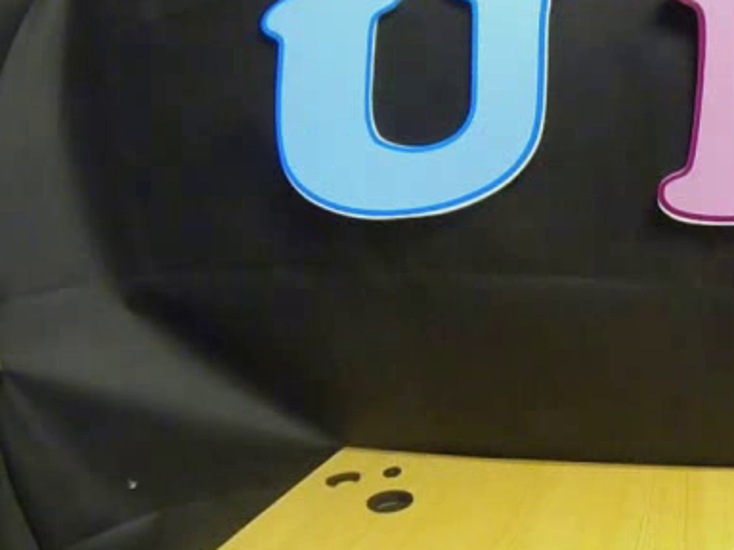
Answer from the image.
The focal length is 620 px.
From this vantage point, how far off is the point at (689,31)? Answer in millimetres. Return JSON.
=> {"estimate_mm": 487}
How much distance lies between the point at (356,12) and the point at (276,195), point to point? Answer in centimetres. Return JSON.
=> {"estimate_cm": 24.0}
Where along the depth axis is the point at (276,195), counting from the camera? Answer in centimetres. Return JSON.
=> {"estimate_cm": 71.1}
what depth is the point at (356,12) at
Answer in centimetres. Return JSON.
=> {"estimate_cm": 62.3}
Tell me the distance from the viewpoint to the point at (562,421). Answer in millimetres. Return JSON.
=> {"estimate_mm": 634}
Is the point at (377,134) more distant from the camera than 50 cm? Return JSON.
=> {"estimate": true}
